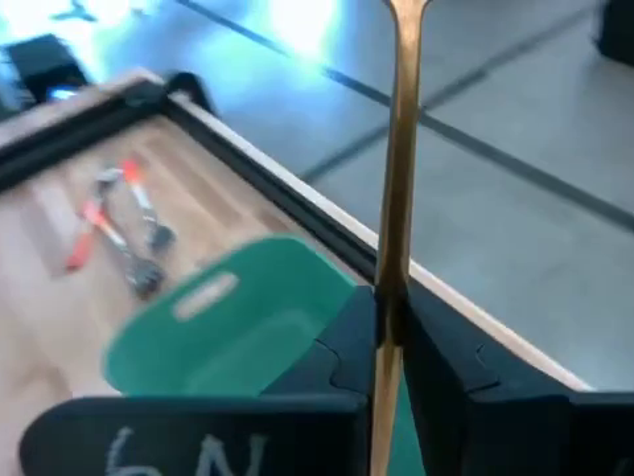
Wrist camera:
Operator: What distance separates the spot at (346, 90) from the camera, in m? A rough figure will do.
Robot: Roughly 2.26 metres.
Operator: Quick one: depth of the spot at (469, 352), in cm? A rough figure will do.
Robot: I'd estimate 7 centimetres.
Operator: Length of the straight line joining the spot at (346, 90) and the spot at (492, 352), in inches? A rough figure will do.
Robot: 92 inches
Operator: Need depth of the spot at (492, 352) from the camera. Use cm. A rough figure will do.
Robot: Around 7 centimetres.
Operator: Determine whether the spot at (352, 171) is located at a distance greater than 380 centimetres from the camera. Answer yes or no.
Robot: no
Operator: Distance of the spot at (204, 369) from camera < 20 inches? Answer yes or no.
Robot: yes
